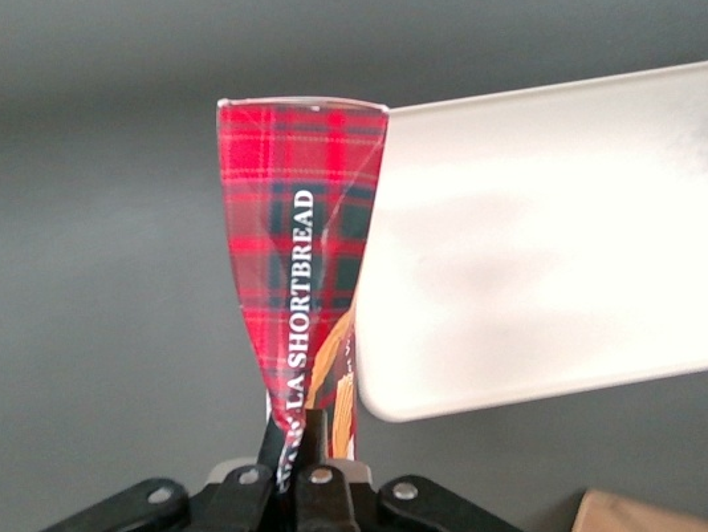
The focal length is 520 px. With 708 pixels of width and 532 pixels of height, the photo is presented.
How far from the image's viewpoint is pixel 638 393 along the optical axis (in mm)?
476

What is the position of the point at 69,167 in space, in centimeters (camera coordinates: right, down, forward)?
(-24.1, -8.3, 42.3)

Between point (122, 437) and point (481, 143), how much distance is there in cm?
40.6

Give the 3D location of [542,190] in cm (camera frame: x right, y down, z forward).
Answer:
(16.3, -6.5, 45.1)

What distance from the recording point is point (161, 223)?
433 millimetres

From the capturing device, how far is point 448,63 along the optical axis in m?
0.439

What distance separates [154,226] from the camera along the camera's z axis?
0.433 m

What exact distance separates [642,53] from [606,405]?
310 millimetres

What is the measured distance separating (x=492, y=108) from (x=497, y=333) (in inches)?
7.67

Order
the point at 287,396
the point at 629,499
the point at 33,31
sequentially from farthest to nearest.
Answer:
1. the point at 629,499
2. the point at 33,31
3. the point at 287,396

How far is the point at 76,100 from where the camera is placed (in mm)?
419

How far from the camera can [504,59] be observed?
0.442m

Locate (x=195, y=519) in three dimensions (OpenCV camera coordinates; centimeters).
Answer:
(-3.1, 4.9, 9.8)

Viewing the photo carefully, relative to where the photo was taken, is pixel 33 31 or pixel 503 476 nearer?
pixel 33 31

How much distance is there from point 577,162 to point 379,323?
8.67 inches

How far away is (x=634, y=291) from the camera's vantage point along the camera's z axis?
465 mm

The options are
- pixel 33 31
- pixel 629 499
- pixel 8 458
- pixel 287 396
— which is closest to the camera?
pixel 287 396

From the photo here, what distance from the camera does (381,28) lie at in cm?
43.3

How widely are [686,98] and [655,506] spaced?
0.369m

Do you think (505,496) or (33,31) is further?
(505,496)

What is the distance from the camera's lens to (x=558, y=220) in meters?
0.455

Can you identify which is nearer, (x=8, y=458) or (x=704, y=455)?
(x=8, y=458)

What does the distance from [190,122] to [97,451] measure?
0.300m
